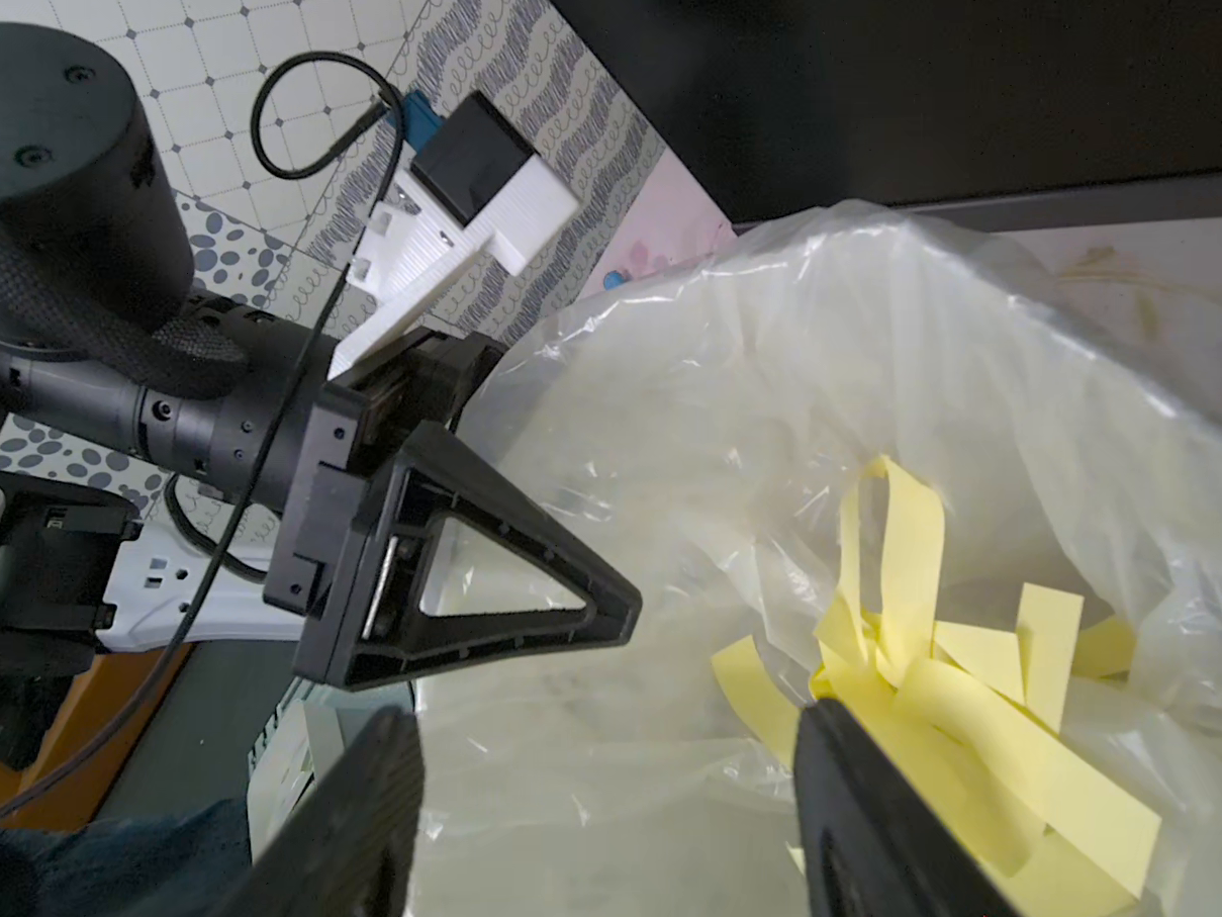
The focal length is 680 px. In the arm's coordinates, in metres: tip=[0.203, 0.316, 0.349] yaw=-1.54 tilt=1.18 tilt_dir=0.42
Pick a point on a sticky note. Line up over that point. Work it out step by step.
Sticky note: pixel (1050, 610)
Where the gripper would land: (984, 786)
Error right in the picture ≈ 0.030 m
Error up in the picture ≈ 0.041 m
Picture right, in the arm's axes = (cos(yaw), sin(yaw)) = (cos(-1.54), sin(-1.54)) = (0.031, -1.000)
Picture up, in the arm's axes = (-sin(yaw), cos(yaw)) = (1.000, 0.031)
Move = error right × picture right + error up × picture up = 0.030 × (0.031, -1.000) + 0.041 × (1.000, 0.031) = (0.042, -0.029) m
Target = tip + move = (0.203, 0.316) + (0.042, -0.029) = (0.245, 0.287) m
Distance to move = √(0.042² + (-0.029)²) = 0.051 m
Lined up before the move (within 0.02 m)? 0.051 ≥ 0.02, so no
